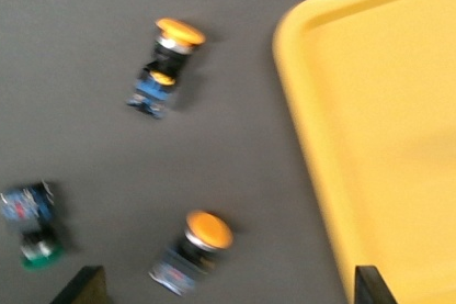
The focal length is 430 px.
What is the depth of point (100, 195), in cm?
41.2
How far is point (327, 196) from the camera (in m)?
0.379
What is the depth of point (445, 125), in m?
0.379
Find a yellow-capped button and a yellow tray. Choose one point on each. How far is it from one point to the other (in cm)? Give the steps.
Yellow-capped button: pixel (174, 30), depth ≈ 33.7 cm
Yellow tray: pixel (440, 75), depth ≈ 36.7 cm
Difference in the image plane ≈ 22.7 cm
Depth difference = 36.7 - 33.7 = 3.0 cm
Total distance = √(difference in the image plane² + depth difference²) = √(22.7² + 3.0²) = 22.9 cm
